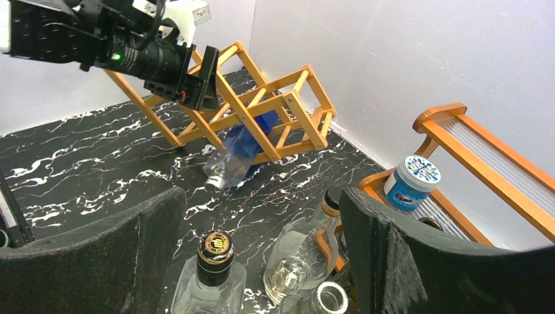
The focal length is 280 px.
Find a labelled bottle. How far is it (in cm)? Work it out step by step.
Position in the image: (305, 251)
Edge pixels: (288, 223), (330, 273)
Apparent size = sqrt((330 - 288)^2 + (273 - 223)^2) = 65 px
Real size ≈ 8.9 cm
Distance from the camera = focal length * real size / apparent size = 280 * 8.9 / 65 = 38.3 cm
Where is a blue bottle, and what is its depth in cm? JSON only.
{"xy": [228, 165], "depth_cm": 54.8}
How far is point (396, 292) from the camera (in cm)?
8.6
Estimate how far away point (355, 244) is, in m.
0.124
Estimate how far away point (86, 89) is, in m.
0.690
